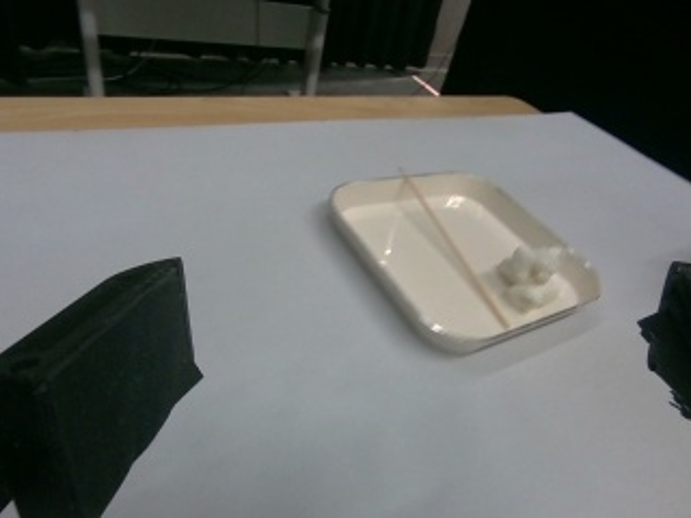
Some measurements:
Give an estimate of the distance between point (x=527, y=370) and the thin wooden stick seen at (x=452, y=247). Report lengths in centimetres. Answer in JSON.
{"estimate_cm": 10.3}
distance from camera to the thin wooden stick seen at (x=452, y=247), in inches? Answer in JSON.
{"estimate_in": 12.8}
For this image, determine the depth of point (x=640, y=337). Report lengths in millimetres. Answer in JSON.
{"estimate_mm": 294}
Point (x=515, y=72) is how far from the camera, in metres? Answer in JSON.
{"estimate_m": 1.181}
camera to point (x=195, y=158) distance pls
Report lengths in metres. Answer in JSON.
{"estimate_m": 0.349}
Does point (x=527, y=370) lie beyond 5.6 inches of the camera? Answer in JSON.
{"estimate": true}
